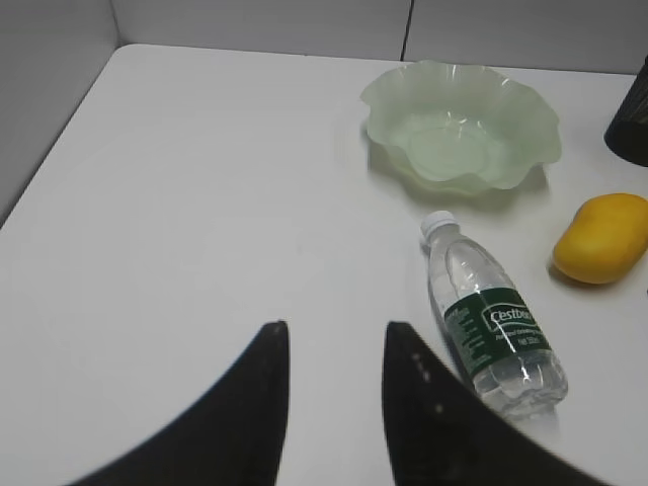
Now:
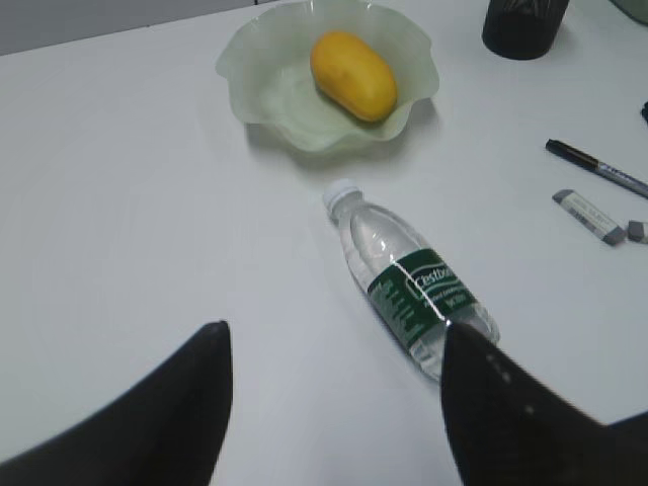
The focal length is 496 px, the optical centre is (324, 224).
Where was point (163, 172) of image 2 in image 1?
[289, 169]
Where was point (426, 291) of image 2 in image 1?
[501, 325]
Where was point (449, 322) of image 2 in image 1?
[520, 359]
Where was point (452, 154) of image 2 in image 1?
[553, 224]
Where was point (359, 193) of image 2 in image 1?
[457, 226]
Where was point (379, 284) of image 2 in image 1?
[456, 309]
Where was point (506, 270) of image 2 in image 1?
[583, 340]
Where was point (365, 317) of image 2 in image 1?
[434, 338]
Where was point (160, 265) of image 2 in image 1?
[266, 240]
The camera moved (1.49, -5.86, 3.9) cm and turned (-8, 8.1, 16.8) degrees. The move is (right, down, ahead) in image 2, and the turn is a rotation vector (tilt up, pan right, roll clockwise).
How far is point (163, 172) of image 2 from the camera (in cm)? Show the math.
Same point in image 1: (289, 169)
Lens distortion: small
Corrected for the turn = (289, 169) rotated by (8, -8.1, -16.8) degrees = (191, 120)
Parallax in y = 120 - 172 = -52 px
Pixels from centre = 120 - 224 = -104 px
Depth = (focal length * move down - pixels from centre * move ahead) / parallax = (496 * (-5.86) - (-104) * 3.9) / (-52) = (-2906.56 - (-405.6)) / (-52) = -2500.96 / (-52) = 48.1 cm
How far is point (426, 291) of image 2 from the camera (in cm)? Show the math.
Same point in image 1: (501, 325)
Lens distortion: small
Corrected for the turn = (501, 325) rotated by (8, -8.1, -16.8) degrees = (435, 210)
Parallax in y = 210 - 291 = -81 px
Pixels from centre = 210 - 224 = -14 px
Depth = (focal length * move down - pixels from centre * move ahead) / parallax = (496 * (-5.86) - (-14) * 3.9) / (-81) = (-2906.56 - (-54.6)) / (-81) = -2851.96 / (-81) = 35.2 cm
